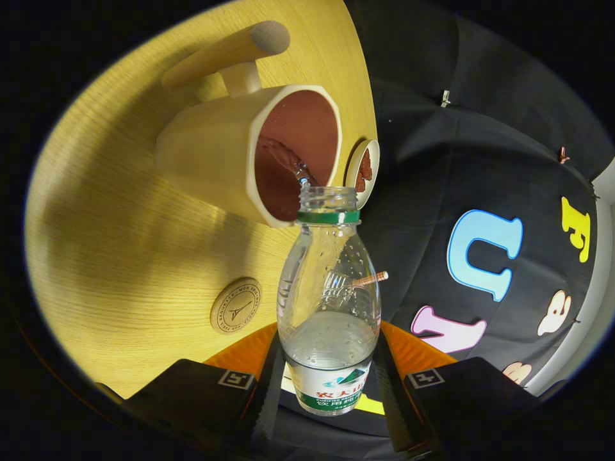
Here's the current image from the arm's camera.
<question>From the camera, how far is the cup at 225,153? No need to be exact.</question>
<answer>60 mm.</answer>
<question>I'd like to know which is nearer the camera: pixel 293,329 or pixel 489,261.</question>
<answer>Pixel 293,329.</answer>
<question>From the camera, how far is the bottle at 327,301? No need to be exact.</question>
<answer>92 mm.</answer>
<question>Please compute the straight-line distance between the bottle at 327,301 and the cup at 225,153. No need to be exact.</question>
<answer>81 mm.</answer>
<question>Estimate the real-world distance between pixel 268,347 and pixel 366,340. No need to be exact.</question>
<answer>55 mm.</answer>
